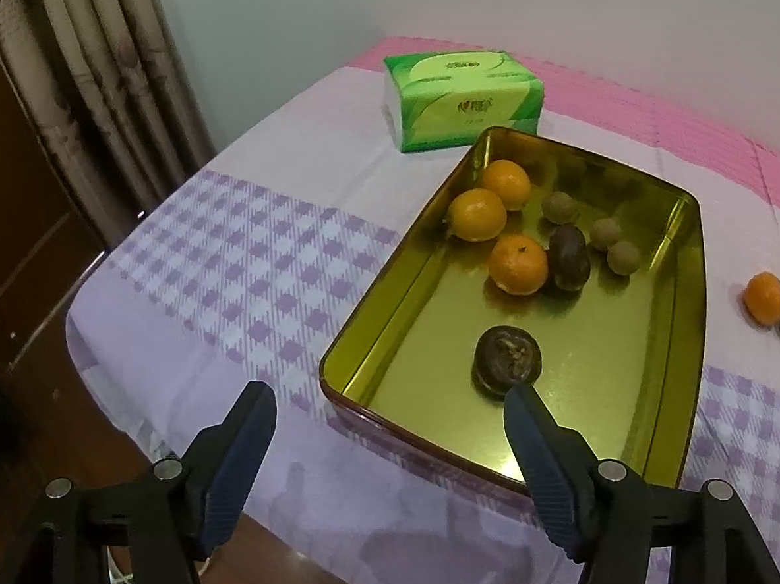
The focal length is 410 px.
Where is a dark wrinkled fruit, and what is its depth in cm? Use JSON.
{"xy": [505, 353], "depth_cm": 20.4}
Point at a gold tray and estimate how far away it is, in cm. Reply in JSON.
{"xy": [622, 345], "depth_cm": 22.3}
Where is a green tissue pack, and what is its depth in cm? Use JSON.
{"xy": [443, 98], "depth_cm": 31.6}
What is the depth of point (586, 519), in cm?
6.1
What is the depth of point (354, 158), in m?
0.354
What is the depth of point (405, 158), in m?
0.348
